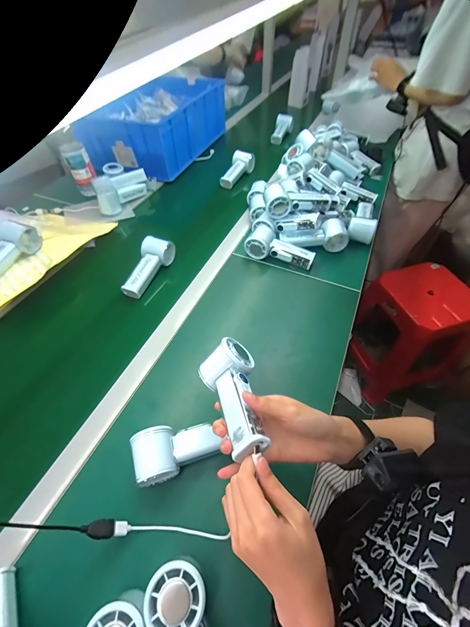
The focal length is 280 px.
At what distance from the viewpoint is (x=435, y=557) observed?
239 millimetres

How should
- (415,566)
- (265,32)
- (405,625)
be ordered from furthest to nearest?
1. (265,32)
2. (415,566)
3. (405,625)

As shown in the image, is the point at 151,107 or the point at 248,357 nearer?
the point at 248,357

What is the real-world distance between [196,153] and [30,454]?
100.6 cm

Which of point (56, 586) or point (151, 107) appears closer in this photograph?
point (56, 586)

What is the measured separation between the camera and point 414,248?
1216 millimetres

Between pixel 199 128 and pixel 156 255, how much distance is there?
2.055 feet

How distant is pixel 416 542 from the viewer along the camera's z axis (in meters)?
0.266

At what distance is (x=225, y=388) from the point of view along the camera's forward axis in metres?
0.335

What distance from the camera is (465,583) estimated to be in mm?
204

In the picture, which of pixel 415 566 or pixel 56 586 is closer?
pixel 415 566

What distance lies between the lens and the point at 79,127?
2.898 ft

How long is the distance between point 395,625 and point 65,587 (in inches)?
13.64

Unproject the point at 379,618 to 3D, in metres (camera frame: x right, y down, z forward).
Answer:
(0.133, 0.281, 0.257)

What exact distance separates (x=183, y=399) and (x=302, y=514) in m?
0.246

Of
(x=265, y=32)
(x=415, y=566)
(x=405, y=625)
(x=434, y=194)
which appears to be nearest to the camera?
(x=405, y=625)

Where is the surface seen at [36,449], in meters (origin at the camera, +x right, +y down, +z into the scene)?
(-0.464, 0.317, 0.650)

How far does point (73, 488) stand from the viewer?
35.1 cm

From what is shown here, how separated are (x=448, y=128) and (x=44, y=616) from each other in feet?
3.821

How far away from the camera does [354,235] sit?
68.0cm

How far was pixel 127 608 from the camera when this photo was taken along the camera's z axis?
261 mm

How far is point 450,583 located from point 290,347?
343mm

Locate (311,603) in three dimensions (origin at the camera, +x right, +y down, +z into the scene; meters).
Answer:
(0.062, 0.234, 0.224)
